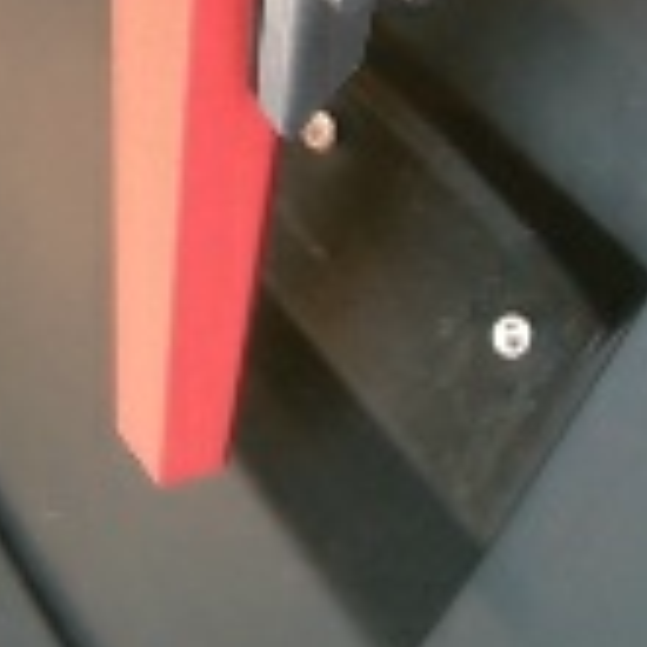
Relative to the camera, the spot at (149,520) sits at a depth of 359 mm.
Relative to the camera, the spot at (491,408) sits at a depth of 288 mm.
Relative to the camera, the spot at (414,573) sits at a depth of 287 mm.
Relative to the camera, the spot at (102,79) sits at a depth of 348 mm.
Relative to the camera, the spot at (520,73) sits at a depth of 281 mm.
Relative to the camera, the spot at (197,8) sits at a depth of 127 mm.
